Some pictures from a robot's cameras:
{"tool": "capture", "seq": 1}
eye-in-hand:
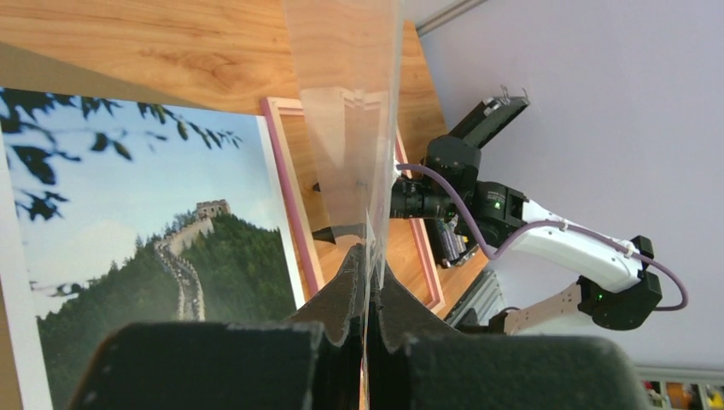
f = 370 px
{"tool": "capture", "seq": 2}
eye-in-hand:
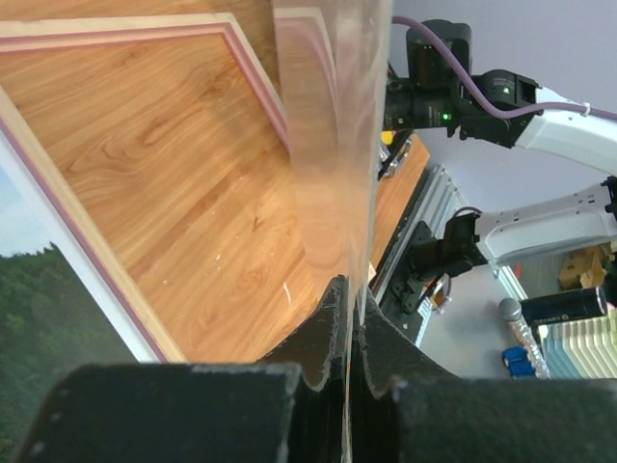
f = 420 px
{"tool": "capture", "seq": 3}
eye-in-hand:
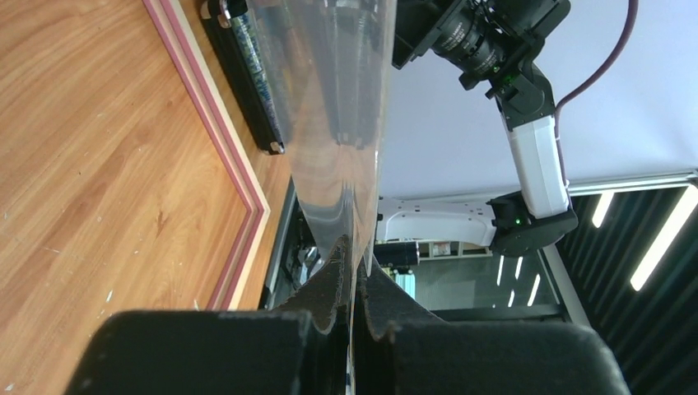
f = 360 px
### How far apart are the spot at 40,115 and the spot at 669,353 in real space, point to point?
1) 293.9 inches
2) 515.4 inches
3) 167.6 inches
3

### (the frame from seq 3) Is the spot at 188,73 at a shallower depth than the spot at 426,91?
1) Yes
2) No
1

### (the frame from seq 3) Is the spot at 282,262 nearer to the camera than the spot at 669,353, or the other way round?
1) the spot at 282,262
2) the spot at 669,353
1

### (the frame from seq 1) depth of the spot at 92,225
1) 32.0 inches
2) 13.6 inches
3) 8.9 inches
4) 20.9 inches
2

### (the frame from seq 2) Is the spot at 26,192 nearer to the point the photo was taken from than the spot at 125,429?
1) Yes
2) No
2

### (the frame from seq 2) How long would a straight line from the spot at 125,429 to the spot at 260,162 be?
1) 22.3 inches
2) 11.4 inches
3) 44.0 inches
1

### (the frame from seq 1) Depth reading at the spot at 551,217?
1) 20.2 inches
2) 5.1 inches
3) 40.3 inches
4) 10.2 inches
1

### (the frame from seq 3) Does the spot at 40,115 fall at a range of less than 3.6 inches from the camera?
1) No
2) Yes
1

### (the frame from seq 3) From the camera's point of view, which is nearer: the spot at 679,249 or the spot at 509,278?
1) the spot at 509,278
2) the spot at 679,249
2

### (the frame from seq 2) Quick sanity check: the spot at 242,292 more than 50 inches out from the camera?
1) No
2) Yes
1

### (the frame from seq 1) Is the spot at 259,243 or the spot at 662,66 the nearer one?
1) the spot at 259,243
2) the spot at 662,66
1

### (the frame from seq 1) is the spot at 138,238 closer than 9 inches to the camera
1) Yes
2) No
2

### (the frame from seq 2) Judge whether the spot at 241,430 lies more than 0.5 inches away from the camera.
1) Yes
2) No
1

